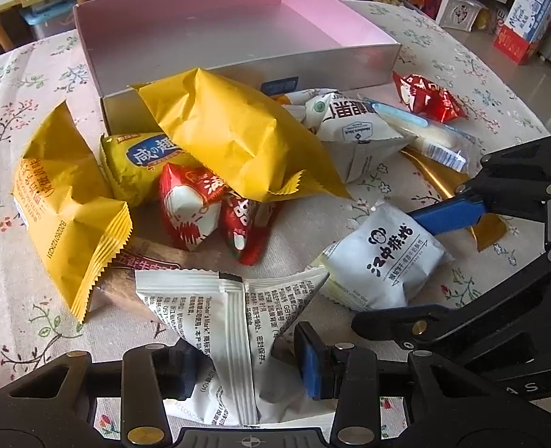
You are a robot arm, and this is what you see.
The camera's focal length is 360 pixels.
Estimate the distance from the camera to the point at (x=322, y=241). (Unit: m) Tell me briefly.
Its depth is about 0.200 m.

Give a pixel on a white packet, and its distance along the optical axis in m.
(x=226, y=335), 0.116 m

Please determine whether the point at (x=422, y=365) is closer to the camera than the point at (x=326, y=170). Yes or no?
yes

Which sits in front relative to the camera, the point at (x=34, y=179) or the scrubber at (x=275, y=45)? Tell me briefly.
I can't find the scrubber in this picture.

